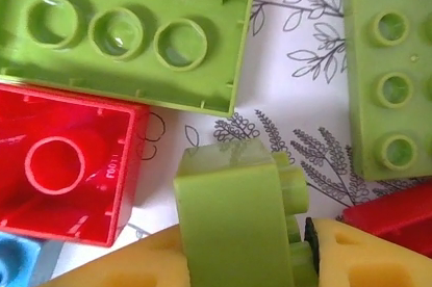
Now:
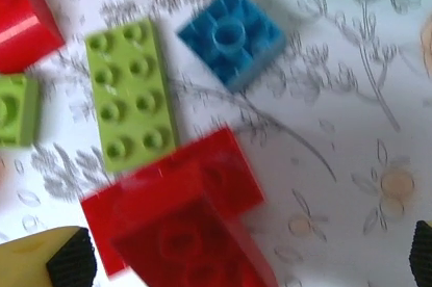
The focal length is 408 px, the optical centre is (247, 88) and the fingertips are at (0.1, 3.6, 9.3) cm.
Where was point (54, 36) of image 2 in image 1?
out of view
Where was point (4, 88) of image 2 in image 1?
[198, 5]
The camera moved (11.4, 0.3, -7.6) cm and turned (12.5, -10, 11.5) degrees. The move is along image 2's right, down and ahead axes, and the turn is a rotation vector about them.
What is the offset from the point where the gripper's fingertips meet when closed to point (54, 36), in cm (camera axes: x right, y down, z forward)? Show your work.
In image 1: out of view, so can't triangulate
Depth ≈ 18.7 cm
Right of the camera = (x - centre x) · depth / focal length = (54 - 247) · 18.7 / 408 = -8.8 cm
Down from the camera = (y - centre y) · depth / focal length = (36 - 88) · 18.7 / 408 = -2.4 cm
From the fingertips = (right, down, depth) - fingertips = (-8.8, -2.4, 18.7) - (0.1, 3.6, 9.3) = (-8.9, -6.0, 9.4) cm
Between the fingers? no
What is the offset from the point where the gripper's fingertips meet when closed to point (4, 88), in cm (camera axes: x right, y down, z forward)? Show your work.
In image 1: (198, 5)
Lens distortion: small
With the camera's turn undone = (198, 5) rotated by (-12.5, 10, -11.5) degrees = (263, 99)
Parallax in x = 263 - 4 = 259 px
Pixels from centre = 263 - 247 = 16 px
Depth = (focal length · move right - pixels from centre · move ahead) / parallax = (408 · 11.4 - 16 · (-7.6)) / 259 = (4651.2 - (-121.6)) / 259 = 4772.8 / 259 = 18.4 cm
Right of the camera = (x - centre x) · depth / focal length = (4 - 247) · 18.4 / 408 = -11.0 cm
Down from the camera = (y - centre y) · depth / focal length = (88 - 88) · 18.4 / 408 = 0.0 cm
From the fingertips = (right, down, depth) - fingertips = (-11.0, 0.0, 18.4) - (0.1, 3.6, 9.3) = (-11.1, -3.6, 9.1) cm
Between the fingers? no
